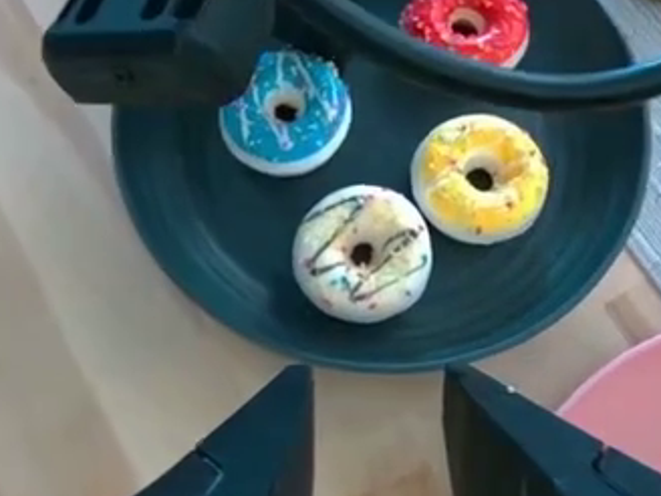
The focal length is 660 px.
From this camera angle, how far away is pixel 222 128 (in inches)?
9.91

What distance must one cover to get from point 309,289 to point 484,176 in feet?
0.259

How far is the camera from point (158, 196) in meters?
0.238

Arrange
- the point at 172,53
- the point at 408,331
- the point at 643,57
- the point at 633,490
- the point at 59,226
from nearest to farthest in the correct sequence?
the point at 633,490
the point at 172,53
the point at 408,331
the point at 59,226
the point at 643,57

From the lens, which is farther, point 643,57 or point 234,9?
point 643,57

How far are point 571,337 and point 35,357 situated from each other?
0.646 feet

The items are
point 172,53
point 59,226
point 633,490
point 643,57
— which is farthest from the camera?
point 643,57

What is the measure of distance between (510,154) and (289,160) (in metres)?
0.080

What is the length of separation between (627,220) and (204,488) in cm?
20.5

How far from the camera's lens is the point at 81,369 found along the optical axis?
0.234m

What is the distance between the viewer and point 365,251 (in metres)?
0.234

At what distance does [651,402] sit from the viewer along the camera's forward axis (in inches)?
8.65

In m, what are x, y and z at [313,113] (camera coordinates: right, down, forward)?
(-0.006, -0.049, 0.246)

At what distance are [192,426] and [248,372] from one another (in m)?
0.027

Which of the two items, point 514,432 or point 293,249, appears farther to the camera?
point 293,249

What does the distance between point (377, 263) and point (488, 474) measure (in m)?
0.148

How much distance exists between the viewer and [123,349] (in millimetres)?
237

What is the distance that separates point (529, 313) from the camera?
228 mm

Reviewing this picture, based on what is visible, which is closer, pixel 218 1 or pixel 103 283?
pixel 218 1

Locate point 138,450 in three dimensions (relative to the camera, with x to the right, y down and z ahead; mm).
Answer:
(-67, 71, 225)

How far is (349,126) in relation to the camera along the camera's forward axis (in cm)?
26.4

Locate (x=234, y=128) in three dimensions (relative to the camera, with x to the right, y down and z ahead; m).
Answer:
(-0.035, -0.044, 0.246)

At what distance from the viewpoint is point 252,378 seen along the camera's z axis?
235 mm
